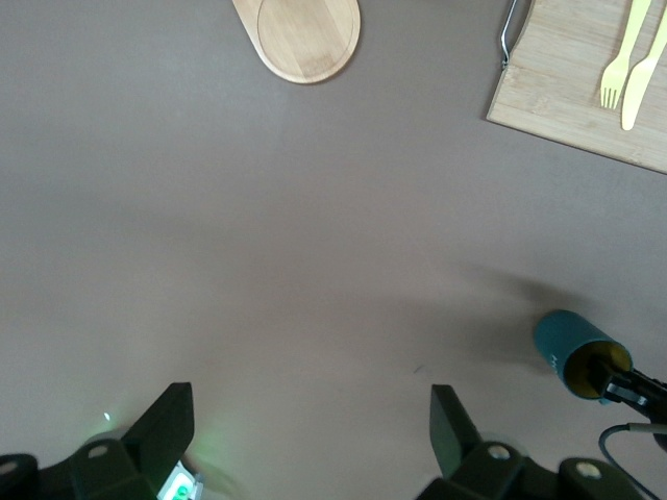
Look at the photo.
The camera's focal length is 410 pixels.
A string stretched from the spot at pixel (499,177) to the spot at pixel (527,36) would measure 6.6 inches.
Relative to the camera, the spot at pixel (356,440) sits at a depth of 25.3 inches.
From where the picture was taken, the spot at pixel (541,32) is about 18.6 inches away.
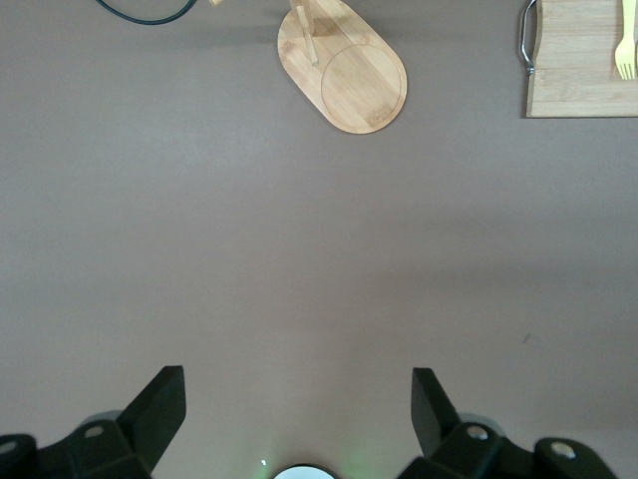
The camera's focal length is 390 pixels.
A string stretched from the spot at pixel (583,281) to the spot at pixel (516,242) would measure 5.2 inches.
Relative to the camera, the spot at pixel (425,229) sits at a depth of 24.7 inches.
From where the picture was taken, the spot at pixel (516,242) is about 24.5 inches away.
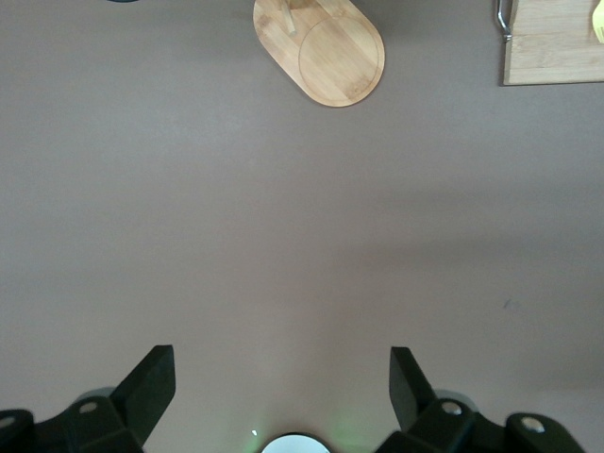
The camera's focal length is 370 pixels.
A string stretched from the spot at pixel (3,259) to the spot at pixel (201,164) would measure 15.7 inches.
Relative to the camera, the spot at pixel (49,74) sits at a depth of 22.6 inches.
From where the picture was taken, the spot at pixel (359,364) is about 26.1 inches away.
